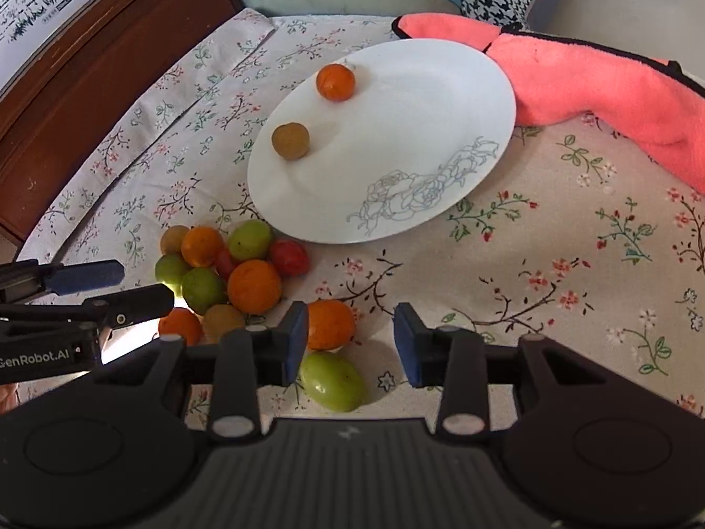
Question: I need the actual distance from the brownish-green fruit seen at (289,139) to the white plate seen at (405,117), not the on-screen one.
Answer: The direct distance between the brownish-green fruit seen at (289,139) and the white plate works out to 8.8cm.

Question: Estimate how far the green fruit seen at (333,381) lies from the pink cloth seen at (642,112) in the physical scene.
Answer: A string stretched from the pink cloth to the green fruit seen at (333,381) would measure 23.9cm.

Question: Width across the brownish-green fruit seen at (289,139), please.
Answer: The real width of the brownish-green fruit seen at (289,139) is roughly 2.9cm.

